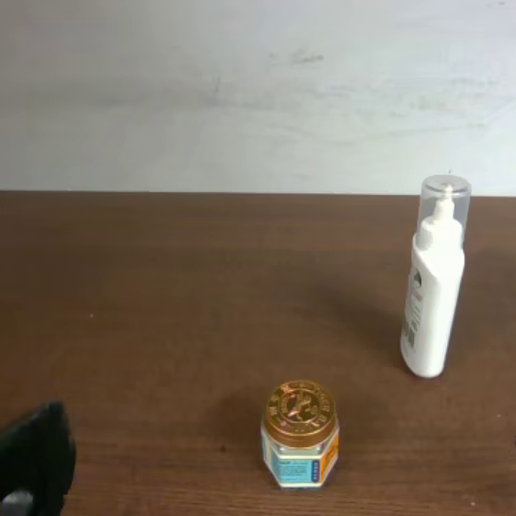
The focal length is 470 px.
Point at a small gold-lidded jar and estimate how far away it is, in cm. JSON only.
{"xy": [298, 430], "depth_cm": 24.8}
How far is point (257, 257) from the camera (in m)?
0.496
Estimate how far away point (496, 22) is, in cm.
51.8
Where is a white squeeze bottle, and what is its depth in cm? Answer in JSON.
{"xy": [436, 273], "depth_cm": 29.6}
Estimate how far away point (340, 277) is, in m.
0.461
